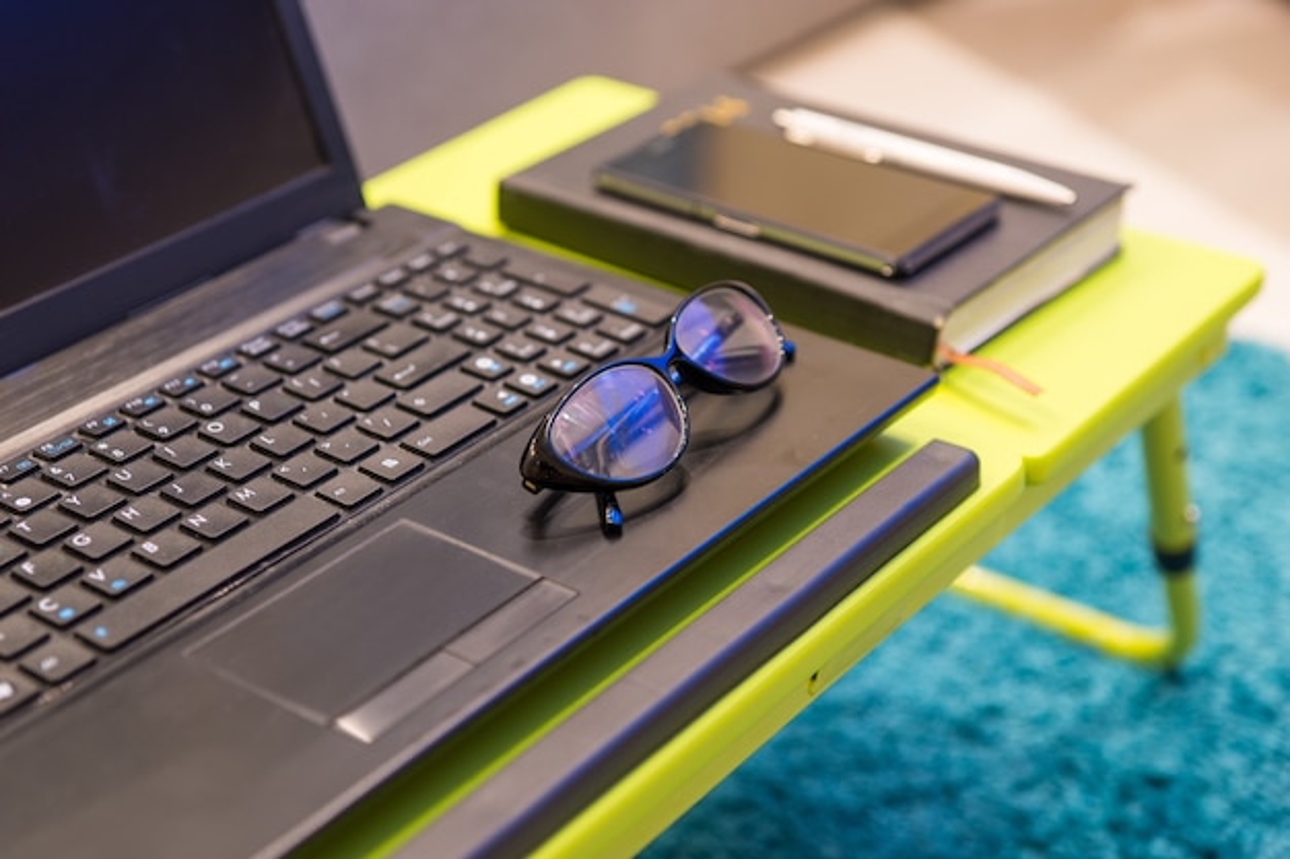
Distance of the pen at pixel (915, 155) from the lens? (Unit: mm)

853

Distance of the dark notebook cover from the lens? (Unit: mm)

794

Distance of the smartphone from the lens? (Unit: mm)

827

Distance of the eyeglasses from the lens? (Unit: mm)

704

